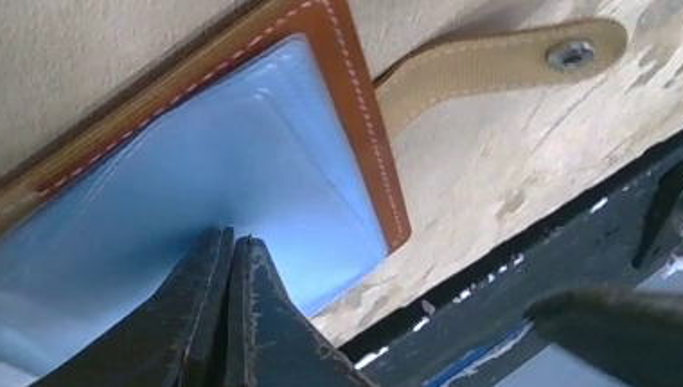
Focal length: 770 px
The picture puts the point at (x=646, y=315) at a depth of 5in.
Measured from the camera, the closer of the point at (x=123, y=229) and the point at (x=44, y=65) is the point at (x=44, y=65).
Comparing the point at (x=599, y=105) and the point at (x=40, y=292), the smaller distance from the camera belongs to the point at (x=40, y=292).
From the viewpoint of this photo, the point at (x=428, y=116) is 7in away.
